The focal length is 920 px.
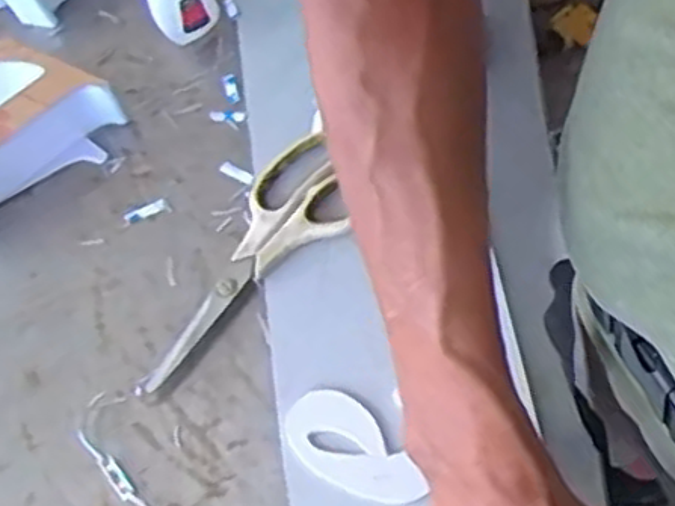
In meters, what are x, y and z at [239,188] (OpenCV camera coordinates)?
(-0.063, -0.042, 0.607)

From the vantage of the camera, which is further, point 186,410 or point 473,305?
point 186,410

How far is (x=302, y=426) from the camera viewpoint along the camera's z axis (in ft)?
1.689

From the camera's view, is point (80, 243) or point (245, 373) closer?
point (245, 373)

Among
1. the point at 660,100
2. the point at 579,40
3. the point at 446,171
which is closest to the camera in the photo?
the point at 660,100

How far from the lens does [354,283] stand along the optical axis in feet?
1.799

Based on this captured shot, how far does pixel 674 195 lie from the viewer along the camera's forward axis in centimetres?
27.9

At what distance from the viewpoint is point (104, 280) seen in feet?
1.934

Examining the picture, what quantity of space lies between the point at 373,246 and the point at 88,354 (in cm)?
27.1

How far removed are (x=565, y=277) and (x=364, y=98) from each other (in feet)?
0.401

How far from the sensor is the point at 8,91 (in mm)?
646

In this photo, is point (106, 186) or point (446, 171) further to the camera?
point (106, 186)

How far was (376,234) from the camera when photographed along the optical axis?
356 mm

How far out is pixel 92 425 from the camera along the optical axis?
1.776ft

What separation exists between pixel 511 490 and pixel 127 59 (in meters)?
0.452

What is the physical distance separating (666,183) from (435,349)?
10.9 cm

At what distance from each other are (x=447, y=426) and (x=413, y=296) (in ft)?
0.169

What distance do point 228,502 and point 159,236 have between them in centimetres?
17.7

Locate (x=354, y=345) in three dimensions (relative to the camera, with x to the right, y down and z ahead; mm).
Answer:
(10, 53, 534)

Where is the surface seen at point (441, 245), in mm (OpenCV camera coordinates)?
(39, -3, 340)

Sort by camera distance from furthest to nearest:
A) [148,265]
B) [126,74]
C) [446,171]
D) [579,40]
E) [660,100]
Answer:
[579,40], [126,74], [148,265], [446,171], [660,100]

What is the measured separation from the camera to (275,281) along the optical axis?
565 mm

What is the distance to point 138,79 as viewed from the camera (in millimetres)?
661
